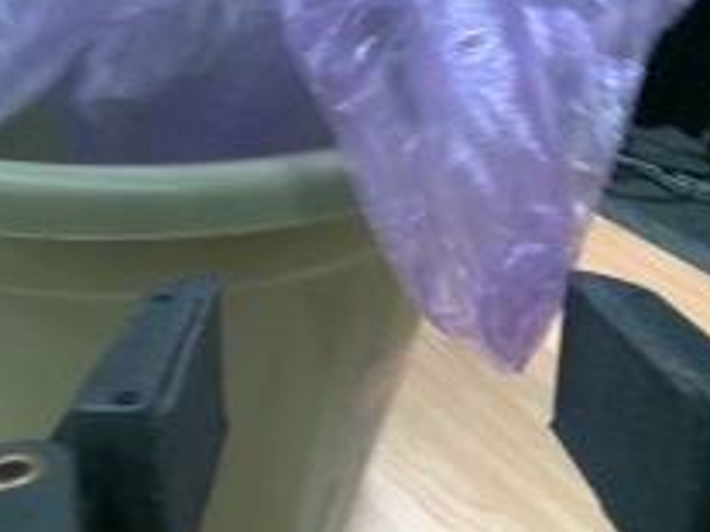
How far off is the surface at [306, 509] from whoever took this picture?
23.7 cm
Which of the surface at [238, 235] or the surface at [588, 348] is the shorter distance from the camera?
the surface at [588, 348]
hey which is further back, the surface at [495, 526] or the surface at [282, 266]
the surface at [495, 526]
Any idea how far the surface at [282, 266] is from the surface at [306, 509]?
10.9 cm
